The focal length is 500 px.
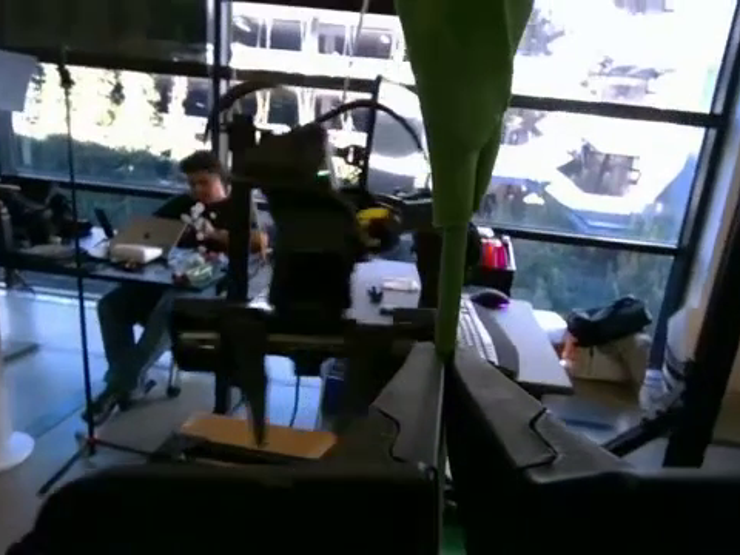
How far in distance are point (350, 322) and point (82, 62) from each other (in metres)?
3.737

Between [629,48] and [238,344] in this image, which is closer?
[238,344]

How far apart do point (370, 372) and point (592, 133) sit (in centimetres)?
325.3

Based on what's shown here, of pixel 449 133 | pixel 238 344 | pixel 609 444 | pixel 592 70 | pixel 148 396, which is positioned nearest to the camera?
pixel 449 133

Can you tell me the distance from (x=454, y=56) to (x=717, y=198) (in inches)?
138.24

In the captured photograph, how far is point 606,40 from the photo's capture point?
2924 mm

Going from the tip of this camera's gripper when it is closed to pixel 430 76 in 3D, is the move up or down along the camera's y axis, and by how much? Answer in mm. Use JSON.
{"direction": "up", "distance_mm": 55}

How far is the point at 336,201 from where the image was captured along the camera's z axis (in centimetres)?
34.5

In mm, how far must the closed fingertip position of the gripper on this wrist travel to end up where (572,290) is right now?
3473

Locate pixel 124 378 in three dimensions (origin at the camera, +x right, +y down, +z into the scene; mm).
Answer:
(-1161, 479, 2412)

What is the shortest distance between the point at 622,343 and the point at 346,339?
316.1 cm

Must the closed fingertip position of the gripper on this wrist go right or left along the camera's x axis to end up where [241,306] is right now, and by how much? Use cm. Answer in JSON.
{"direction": "left", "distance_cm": 9.7}

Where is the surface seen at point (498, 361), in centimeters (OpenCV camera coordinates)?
(27.5, 18.0, 105.1)

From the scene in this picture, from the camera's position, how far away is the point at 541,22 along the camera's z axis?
294.5 cm

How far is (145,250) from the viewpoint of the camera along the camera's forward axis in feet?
7.114

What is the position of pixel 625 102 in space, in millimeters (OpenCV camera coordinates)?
(1580, -1084, 2999)

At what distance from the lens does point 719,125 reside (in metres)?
2.891

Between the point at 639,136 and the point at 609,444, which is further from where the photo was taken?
the point at 639,136

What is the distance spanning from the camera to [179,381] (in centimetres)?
271.0

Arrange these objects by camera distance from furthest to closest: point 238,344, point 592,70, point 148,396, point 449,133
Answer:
point 592,70 > point 148,396 > point 238,344 > point 449,133

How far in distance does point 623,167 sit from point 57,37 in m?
3.669

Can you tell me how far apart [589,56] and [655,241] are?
1.248 m

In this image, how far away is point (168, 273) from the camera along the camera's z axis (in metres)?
2.050

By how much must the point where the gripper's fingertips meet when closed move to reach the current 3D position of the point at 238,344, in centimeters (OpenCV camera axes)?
(-9.7, 2.1, 20.2)

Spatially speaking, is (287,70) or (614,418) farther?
(287,70)

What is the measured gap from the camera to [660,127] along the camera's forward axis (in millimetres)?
3005

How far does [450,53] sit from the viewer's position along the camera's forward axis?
83mm
